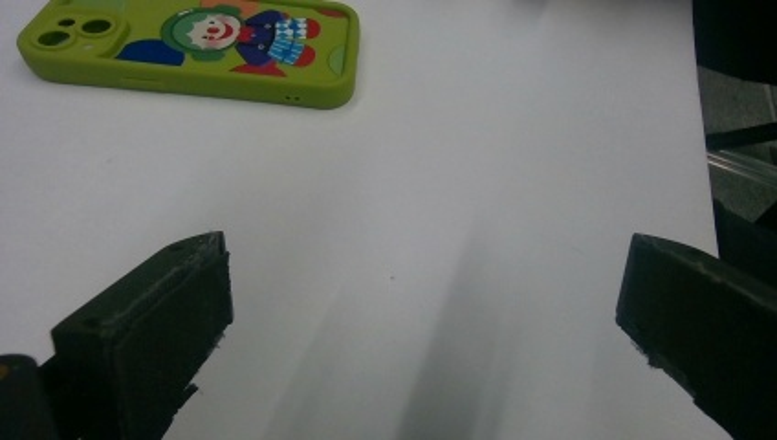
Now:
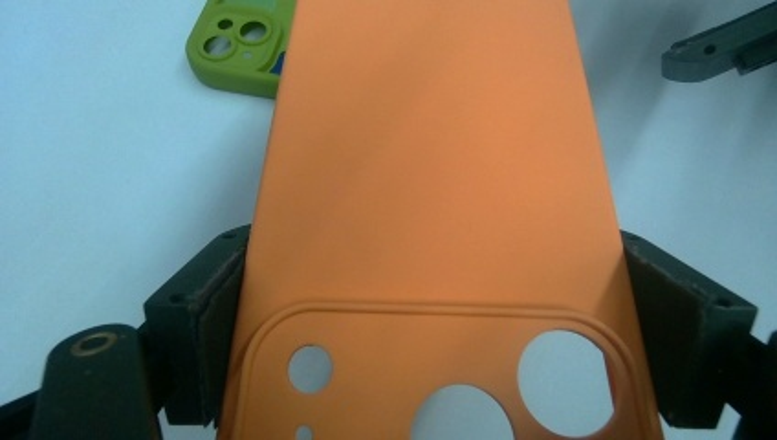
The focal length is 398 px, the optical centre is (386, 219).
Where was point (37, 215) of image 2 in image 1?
out of view
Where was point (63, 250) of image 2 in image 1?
out of view
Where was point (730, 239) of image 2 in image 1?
[577, 174]
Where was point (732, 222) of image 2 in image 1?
[576, 161]
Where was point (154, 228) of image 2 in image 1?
out of view
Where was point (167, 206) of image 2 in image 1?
out of view
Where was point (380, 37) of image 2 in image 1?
out of view
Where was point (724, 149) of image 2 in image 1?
[561, 107]
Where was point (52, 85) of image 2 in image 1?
out of view
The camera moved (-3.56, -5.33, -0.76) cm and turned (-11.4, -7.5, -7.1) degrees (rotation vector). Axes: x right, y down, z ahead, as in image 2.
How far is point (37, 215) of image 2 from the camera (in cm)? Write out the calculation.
In image 1: out of view, so can't triangulate
Estimated depth ≈ 16.0 cm
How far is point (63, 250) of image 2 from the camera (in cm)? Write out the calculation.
In image 1: out of view, so can't triangulate
Estimated depth ≈ 15.5 cm
